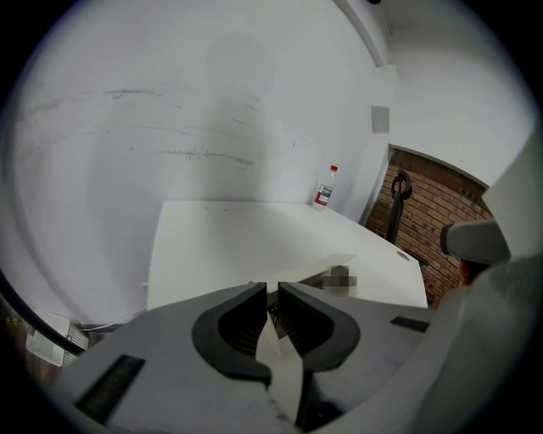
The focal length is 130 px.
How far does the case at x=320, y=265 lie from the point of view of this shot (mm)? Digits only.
252
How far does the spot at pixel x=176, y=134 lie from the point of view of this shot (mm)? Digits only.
260
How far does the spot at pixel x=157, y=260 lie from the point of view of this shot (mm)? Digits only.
153
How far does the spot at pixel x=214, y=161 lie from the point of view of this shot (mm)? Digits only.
353
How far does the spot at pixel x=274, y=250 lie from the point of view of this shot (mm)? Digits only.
263
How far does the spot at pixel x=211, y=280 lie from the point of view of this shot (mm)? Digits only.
162
